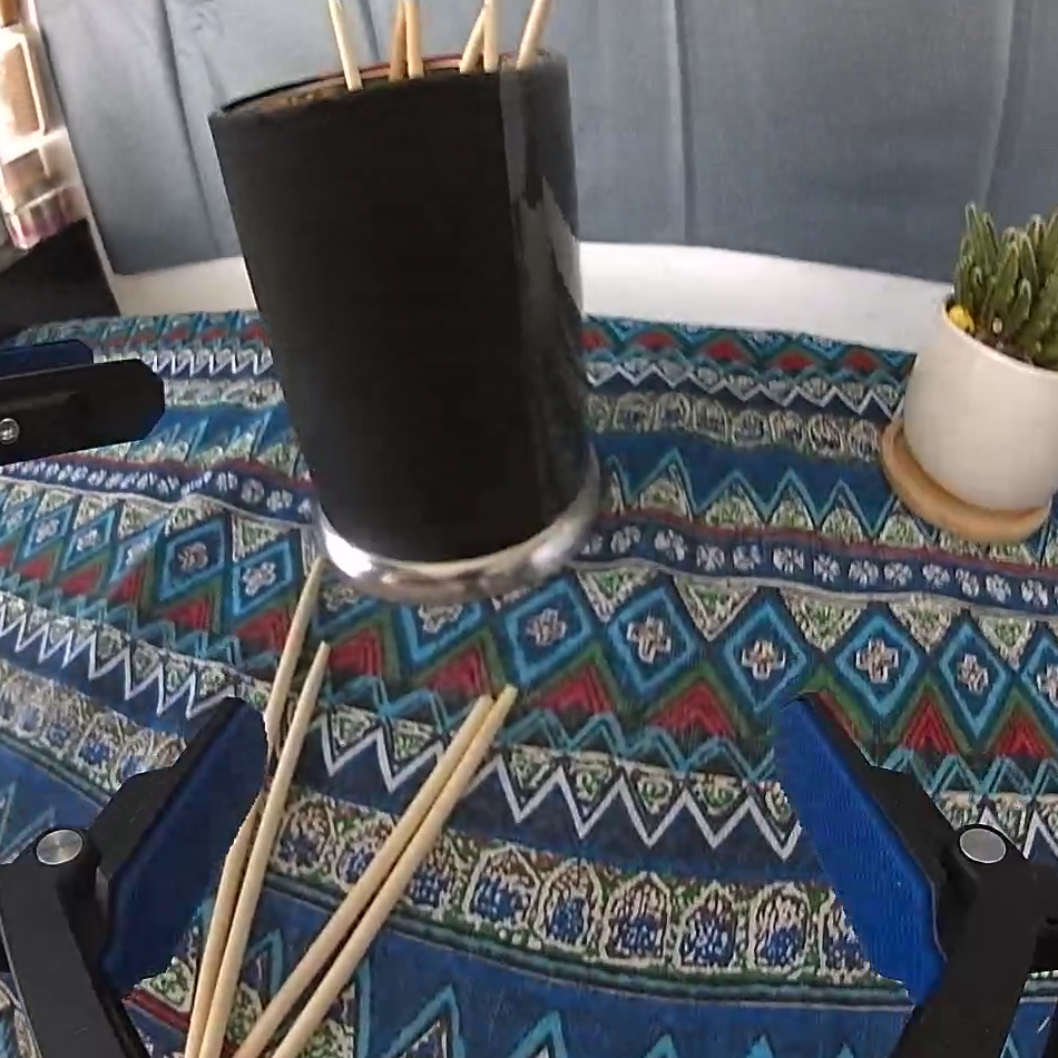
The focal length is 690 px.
Viewed upside down, would the potted cactus look higher in the photo than the tall black cup?
yes

If the arm picks up the tall black cup and sets it down on the potted cactus, is its sideways motion in the image rightward?
yes

Counting sideways only, which of the potted cactus or the tall black cup sits farther from the right side of the frame?
the tall black cup

